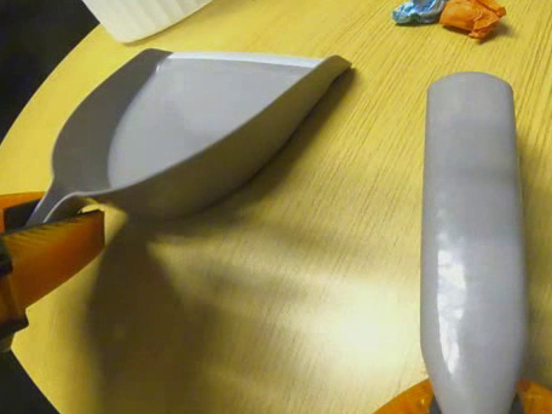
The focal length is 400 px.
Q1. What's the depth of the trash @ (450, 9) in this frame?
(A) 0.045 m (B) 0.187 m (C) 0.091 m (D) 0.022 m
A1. B

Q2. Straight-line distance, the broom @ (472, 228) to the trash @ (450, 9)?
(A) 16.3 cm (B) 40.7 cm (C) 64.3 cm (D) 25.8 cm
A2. A

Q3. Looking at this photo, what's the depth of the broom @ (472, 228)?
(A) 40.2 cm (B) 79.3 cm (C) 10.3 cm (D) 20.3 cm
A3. C

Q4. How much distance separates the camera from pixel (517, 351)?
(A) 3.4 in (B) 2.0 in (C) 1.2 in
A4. A

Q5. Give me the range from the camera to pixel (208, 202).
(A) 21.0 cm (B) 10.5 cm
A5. A

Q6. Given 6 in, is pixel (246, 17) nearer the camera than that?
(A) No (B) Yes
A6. A

